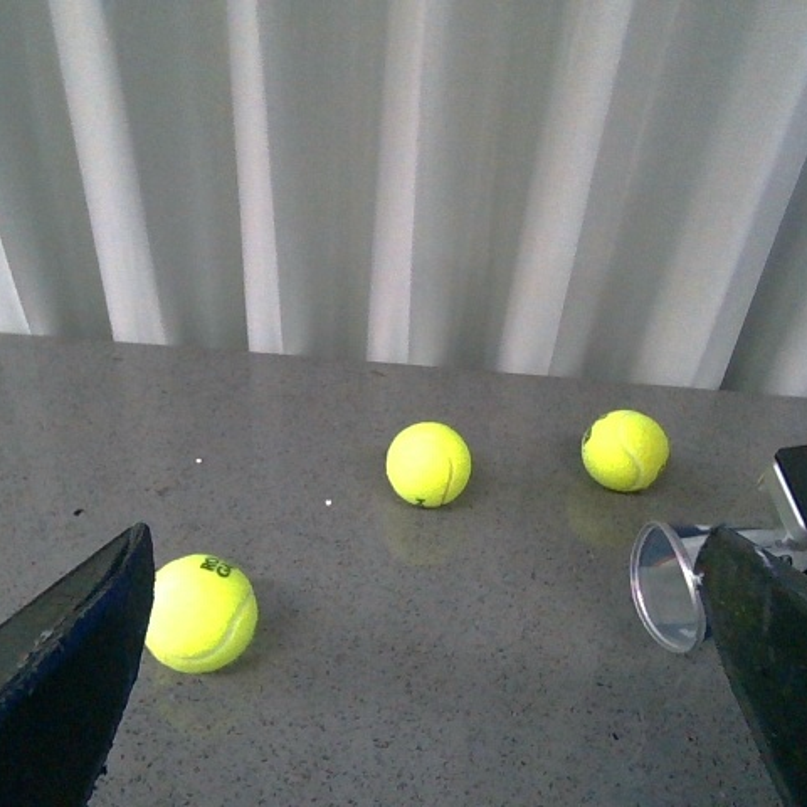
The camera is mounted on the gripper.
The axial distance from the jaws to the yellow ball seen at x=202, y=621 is 18.0 cm.
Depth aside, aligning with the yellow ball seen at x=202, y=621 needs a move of 9.4 cm to the left and 20.9 cm down.
